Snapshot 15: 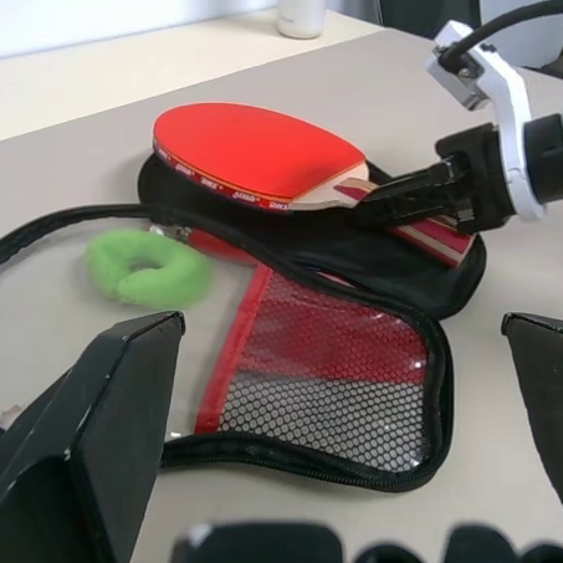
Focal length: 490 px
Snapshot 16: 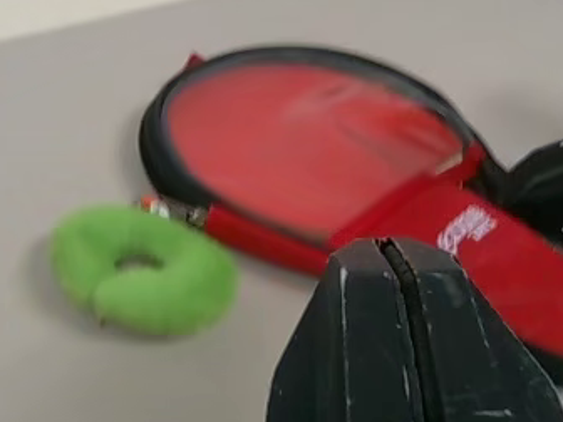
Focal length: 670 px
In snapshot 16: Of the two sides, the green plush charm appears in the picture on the left.
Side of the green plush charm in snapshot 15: left.
